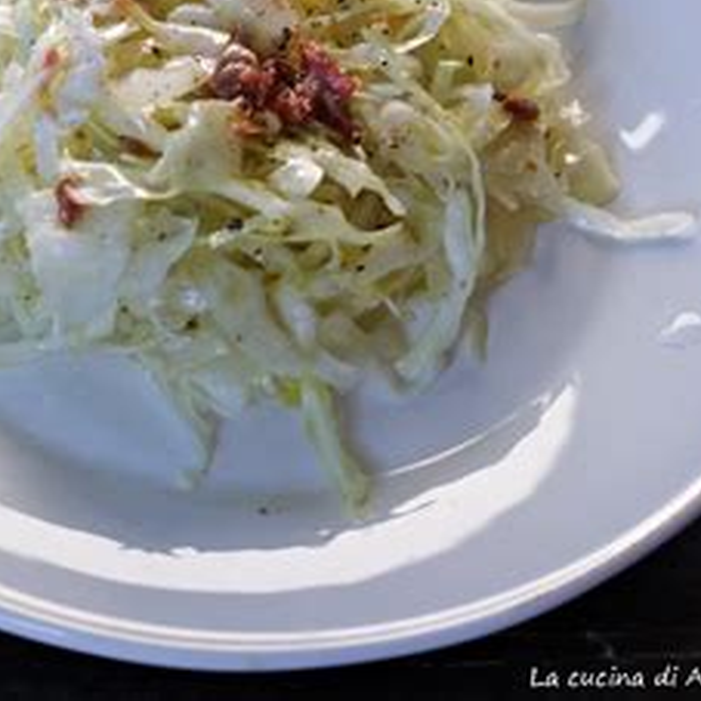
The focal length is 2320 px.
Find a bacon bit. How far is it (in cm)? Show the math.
Pixel: (285, 88)
Edge pixels: (211, 78), (350, 97)
Apparent size = √((350 − 211)² + (97 − 78)²) = 140 px
Real size ≈ 2.8 cm
Distance = focal length × real size ÷ apparent size = 2320 × 2.8 ÷ 140 = 46.4 cm
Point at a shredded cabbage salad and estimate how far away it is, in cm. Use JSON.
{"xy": [233, 146], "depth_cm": 45.6}
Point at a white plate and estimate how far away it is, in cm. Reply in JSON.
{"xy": [103, 446], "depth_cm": 43.7}
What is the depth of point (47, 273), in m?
0.45
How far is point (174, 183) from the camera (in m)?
0.46
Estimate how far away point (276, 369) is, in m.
0.44
